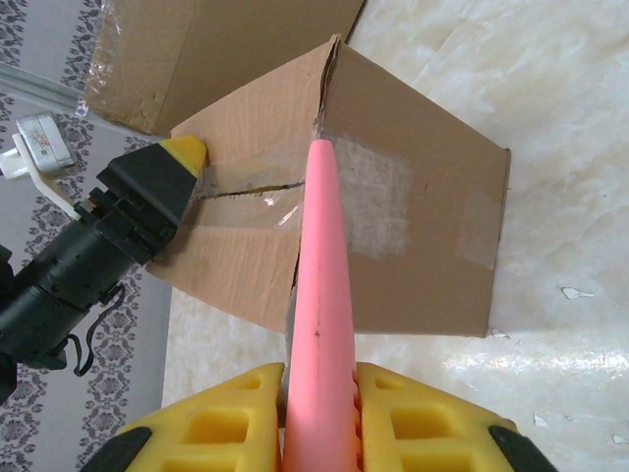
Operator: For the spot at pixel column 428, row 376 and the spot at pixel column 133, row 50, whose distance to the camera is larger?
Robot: The spot at pixel column 133, row 50.
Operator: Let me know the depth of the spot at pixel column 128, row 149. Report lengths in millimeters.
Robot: Roughly 837 millimeters.
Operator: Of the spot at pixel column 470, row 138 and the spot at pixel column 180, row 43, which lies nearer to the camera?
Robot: The spot at pixel column 470, row 138.
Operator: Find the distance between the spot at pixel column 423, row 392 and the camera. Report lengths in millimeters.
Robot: Roughly 76 millimeters.
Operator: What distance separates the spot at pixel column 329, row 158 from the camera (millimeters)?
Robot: Roughly 128 millimeters.
